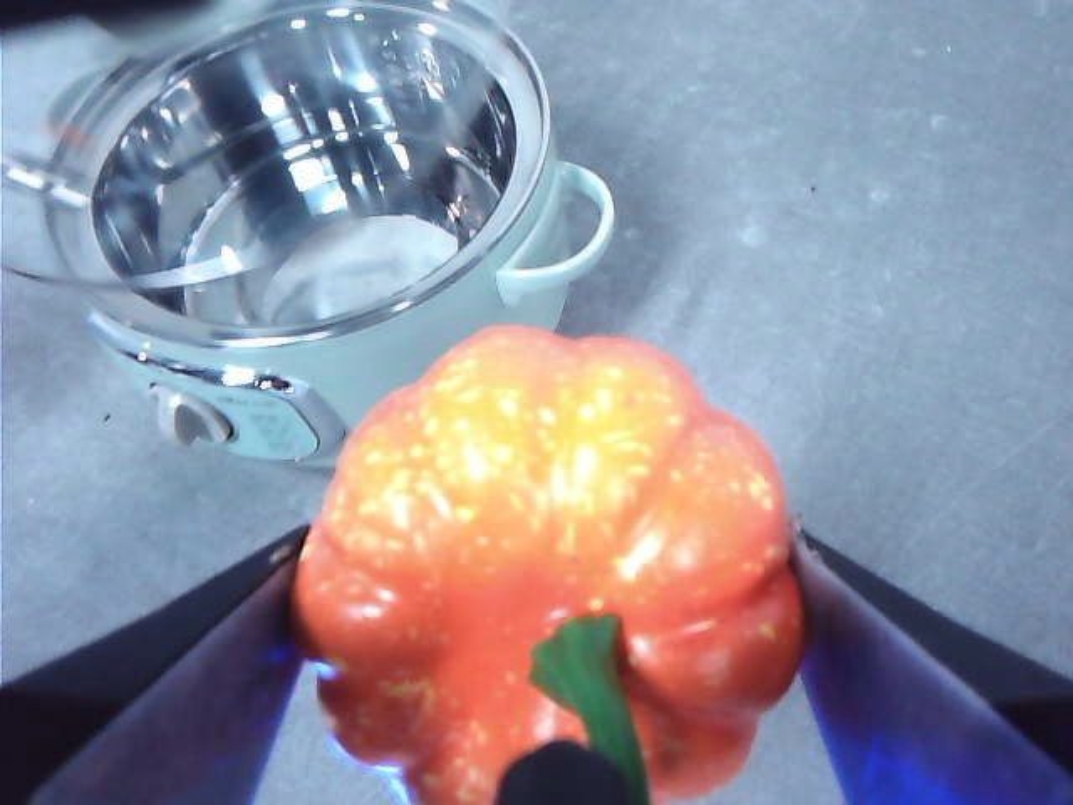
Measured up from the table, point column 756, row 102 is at 0 mm.
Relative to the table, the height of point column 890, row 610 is 290 mm.
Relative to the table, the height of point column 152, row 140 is 106 mm.
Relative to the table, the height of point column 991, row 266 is 0 mm.
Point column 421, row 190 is 37 mm above the table.
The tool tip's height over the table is 253 mm.
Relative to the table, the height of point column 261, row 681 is 284 mm.
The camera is 382 mm above the table.
